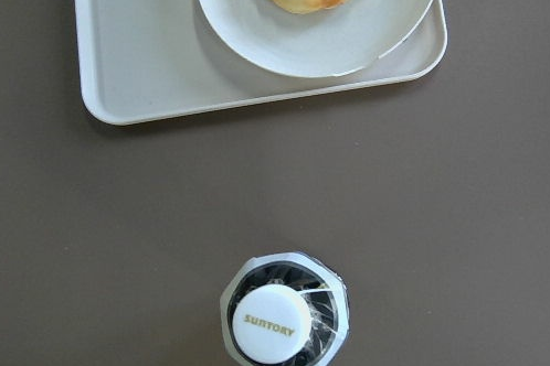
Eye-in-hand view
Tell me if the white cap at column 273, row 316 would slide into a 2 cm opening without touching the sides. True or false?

False

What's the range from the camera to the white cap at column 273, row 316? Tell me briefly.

From the lens, the white cap at column 273, row 316 is about 20.4 cm away.

